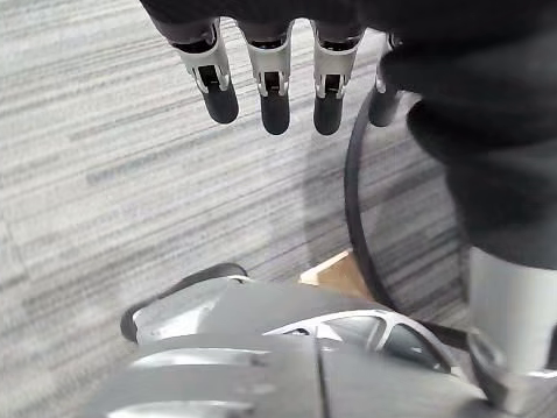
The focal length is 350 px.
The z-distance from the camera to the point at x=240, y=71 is 0.592 m.
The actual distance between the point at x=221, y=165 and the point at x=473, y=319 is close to 0.511 m.
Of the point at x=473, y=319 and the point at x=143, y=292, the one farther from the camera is the point at x=143, y=292.
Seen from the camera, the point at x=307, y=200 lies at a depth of 0.570 m.
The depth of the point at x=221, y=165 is 0.562 m.
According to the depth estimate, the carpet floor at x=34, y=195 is 0.528 m from the camera.
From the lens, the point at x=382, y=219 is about 0.581 m away.
